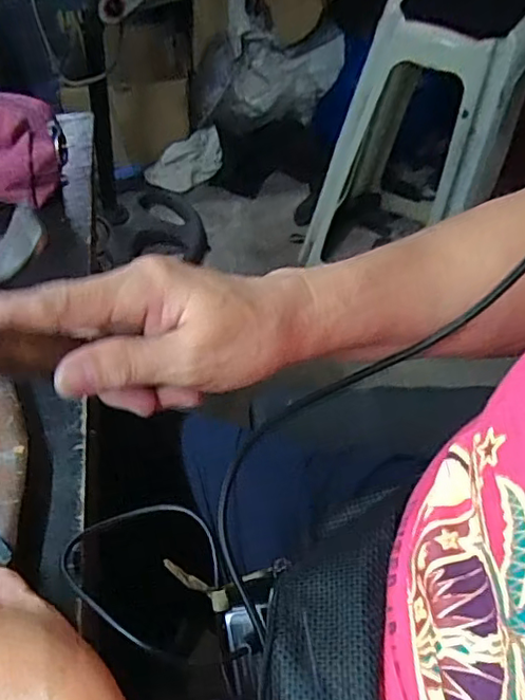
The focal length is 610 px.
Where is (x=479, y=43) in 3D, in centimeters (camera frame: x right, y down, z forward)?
(33.4, -47.6, 122.3)

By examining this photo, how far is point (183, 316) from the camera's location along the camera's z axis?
10.65 inches

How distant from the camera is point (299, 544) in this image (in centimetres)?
43.2

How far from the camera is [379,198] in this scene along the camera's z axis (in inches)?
69.79

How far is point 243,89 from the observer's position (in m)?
1.840

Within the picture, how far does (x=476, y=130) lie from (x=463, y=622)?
1245mm

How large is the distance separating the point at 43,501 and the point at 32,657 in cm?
14.3

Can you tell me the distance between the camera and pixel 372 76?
4.290ft

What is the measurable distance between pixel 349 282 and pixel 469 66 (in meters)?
1.051

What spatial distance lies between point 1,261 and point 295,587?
0.719 ft

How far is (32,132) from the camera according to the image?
0.489 metres

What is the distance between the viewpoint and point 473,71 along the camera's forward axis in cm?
125.1

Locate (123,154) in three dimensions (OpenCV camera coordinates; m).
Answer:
(-0.391, -0.495, 1.735)

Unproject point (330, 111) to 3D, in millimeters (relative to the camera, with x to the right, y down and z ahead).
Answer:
(152, -605, 1882)

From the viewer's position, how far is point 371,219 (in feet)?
5.826

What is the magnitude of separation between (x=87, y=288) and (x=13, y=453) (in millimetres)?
118

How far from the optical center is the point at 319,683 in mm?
272

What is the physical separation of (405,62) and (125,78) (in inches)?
29.25
